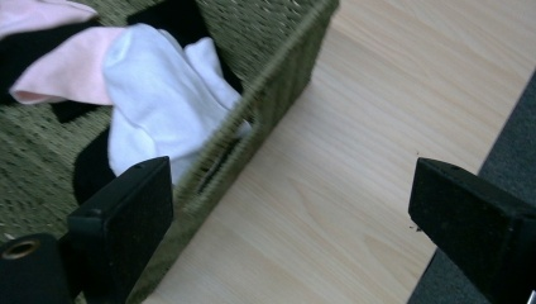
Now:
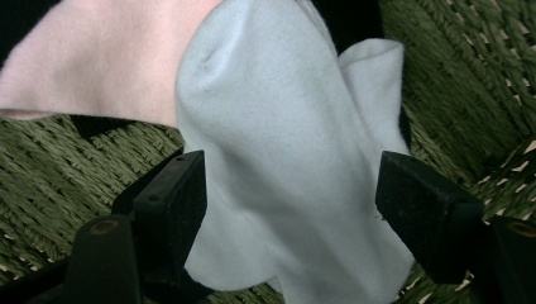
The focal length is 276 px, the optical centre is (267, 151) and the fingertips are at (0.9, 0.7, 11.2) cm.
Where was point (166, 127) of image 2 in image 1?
[106, 107]
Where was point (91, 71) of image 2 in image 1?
[64, 77]
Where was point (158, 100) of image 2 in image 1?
[100, 92]
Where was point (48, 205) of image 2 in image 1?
[36, 171]
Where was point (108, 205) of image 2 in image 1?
[72, 163]
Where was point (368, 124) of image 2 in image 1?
[198, 72]
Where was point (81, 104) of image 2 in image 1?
[58, 91]
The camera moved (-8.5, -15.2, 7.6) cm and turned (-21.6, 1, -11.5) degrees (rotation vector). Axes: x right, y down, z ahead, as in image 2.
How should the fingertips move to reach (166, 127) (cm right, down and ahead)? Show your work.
In image 1: (106, 107)
Lens distortion: small
Corrected for the turn = (106, 107) rotated by (21.6, -1, 11.5) degrees = (96, -54)
Disparity in y = -54 - 127 = -181 px
Pixels from centre = -54 - 151 = -205 px
Depth = (focal length · move down - pixels from centre · move ahead) / disparity = (276 · (-15.2) - (-205) · 7.6) / (-181) = (-4195.2 - (-1558)) / (-181) = -2637.2 / (-181) = 14.6 cm
Right of the camera = (x - centre x) · depth / focal length = (166 - 267) · 14.6 / 276 = -5.3 cm
Down from the camera = (y - centre y) · depth / focal length = (127 - 151) · 14.6 / 276 = -1.3 cm
From the fingertips = (right, down, depth) - fingertips = (-5.3, -1.3, 14.6) - (0.9, 0.7, 11.2) = (-6.2, -2.0, 3.4) cm
Between the fingers? no
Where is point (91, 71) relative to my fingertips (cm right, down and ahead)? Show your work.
In image 1: (64, 77)
Lens distortion: small
Corrected for the turn = (64, 77) rotated by (21.6, -1, 11.5) degrees = (42, -111)
Disparity in y = -111 - 71 = -182 px
Pixels from centre = -111 - 151 = -262 px
Depth = (focal length · move down - pixels from centre · move ahead) / disparity = (276 · (-15.2) - (-262) · 7.6) / (-182) = (-4195.2 - (-1991.2)) / (-182) = -2204 / (-182) = 12.1 cm
Right of the camera = (x - centre x) · depth / focal length = (91 - 267) · 12.1 / 276 = -7.7 cm
Down from the camera = (y - centre y) · depth / focal length = (71 - 151) · 12.1 / 276 = -3.5 cm
From the fingertips = (right, down, depth) - fingertips = (-7.7, -3.5, 12.1) - (0.9, 0.7, 11.2) = (-8.6, -4.2, 0.9) cm
Between the fingers? no
